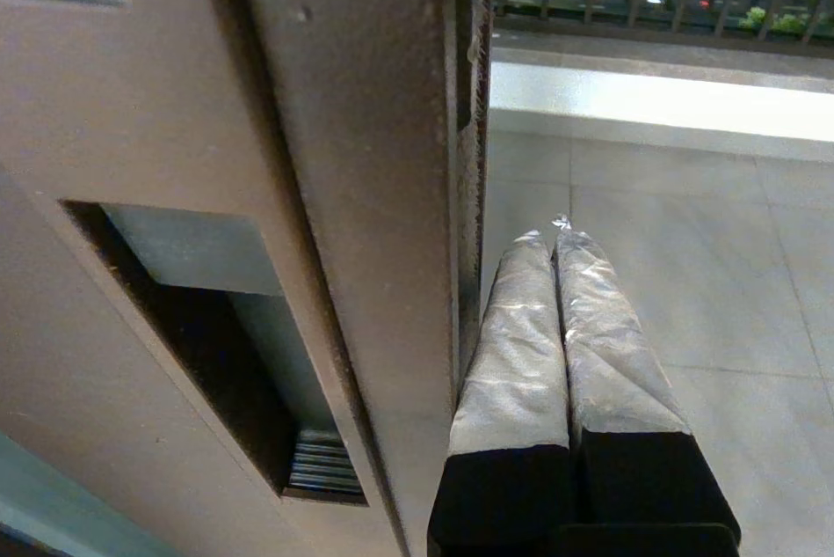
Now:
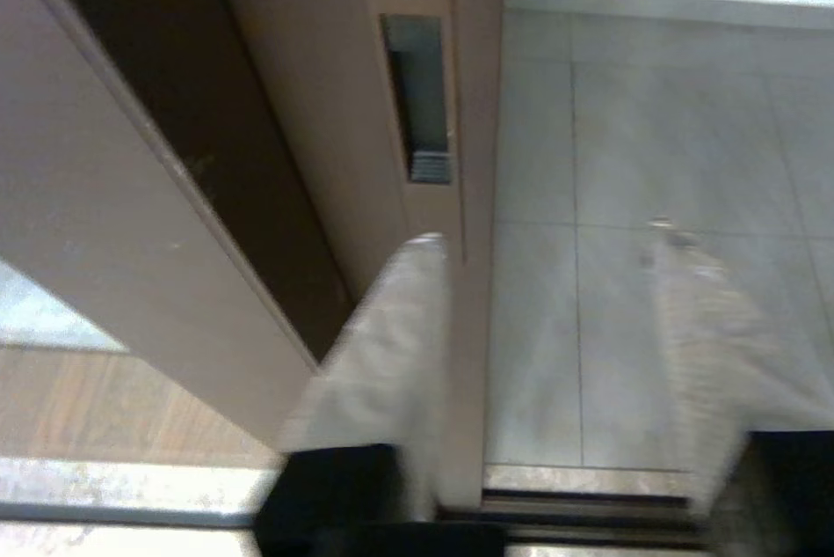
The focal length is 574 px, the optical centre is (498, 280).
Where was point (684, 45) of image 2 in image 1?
[685, 172]
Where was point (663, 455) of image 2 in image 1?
out of view
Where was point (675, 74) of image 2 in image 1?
[677, 200]
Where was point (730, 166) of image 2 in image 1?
[737, 297]
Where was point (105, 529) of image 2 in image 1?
out of view
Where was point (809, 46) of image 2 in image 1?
[813, 177]
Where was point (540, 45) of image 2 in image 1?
[540, 167]
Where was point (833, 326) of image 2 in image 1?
out of view
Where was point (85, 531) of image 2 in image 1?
out of view
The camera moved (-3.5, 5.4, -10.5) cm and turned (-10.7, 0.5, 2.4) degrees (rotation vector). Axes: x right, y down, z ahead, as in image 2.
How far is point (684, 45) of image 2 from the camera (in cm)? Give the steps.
In image 1: (685, 172)
Lens distortion: small
With the camera's turn undone = (685, 172) rotated by (10.7, -0.5, -2.4) degrees = (683, 48)
Disparity in y = 48 - 45 = 3 px, too small to triangulate
Estimated depth ≈ 171.0 cm
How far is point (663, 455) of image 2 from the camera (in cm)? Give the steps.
In image 1: out of view, so can't triangulate
Estimated depth ≈ 118.6 cm
